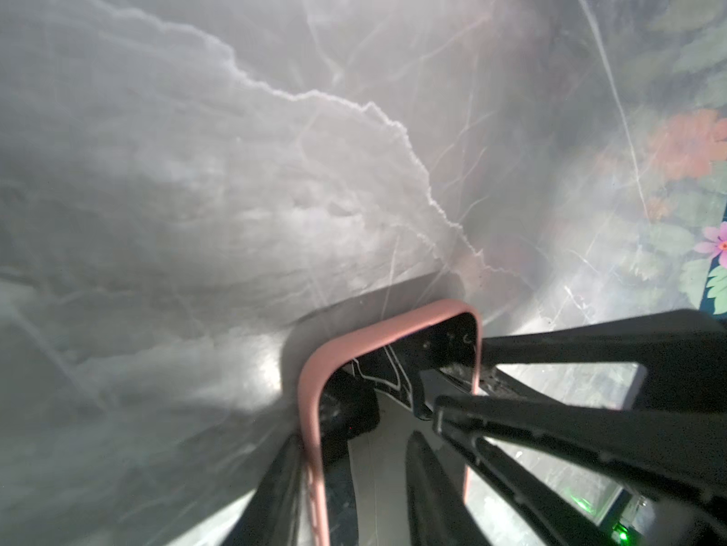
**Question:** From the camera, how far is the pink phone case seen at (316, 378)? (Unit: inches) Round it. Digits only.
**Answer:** 3

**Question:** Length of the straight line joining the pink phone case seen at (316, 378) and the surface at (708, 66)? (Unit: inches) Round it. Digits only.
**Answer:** 14

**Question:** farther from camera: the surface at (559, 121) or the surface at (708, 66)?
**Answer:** surface at (708, 66)

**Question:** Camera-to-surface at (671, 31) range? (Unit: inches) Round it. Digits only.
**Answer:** 8

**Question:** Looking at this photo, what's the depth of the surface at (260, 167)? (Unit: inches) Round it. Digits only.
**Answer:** 3

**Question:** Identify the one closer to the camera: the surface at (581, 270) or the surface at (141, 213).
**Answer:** surface at (141, 213)

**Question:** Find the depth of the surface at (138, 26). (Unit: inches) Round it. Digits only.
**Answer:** 2

